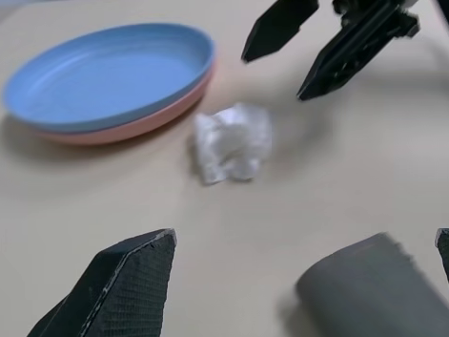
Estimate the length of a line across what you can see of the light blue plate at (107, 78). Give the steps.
Real size: about 19.0 cm
Edge pixels: (7, 109), (212, 46)
Size in the image = sqrt((212 - 7)^2 + (109 - 46)^2) = 214 px
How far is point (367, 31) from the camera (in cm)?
22.7
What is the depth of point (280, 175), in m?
0.27
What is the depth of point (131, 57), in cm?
41.1
